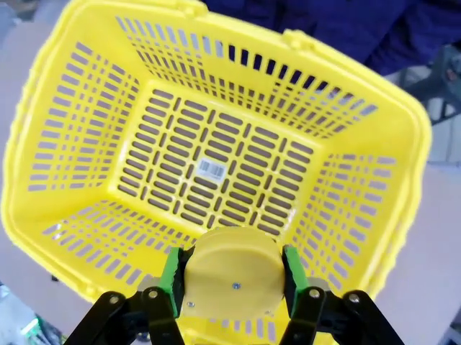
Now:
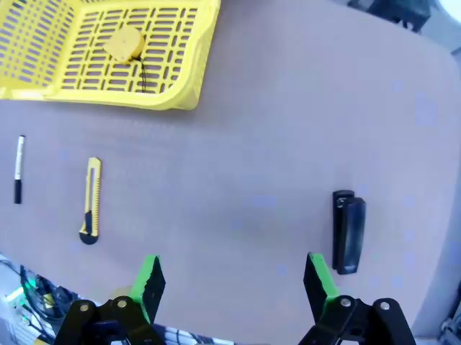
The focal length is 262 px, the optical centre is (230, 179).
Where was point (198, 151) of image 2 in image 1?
hidden
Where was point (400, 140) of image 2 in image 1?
[423, 295]
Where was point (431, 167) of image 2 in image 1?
[436, 312]
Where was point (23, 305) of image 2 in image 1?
[37, 335]
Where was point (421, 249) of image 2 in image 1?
out of view
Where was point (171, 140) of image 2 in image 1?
hidden
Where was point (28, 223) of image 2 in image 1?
[67, 300]
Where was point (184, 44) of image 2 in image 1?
[277, 187]
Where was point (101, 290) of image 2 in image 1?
out of view
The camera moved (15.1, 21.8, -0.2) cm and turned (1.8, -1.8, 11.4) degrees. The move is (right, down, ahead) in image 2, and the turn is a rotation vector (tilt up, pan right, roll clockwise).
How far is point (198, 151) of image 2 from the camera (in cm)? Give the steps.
Same point in image 1: hidden, so can't triangulate
Depth by eye ≈ 37.3 cm
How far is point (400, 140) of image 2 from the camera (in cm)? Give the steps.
Same point in image 1: (423, 295)
Lens distortion: too large to triangulate
Depth by eye ≈ 35.1 cm
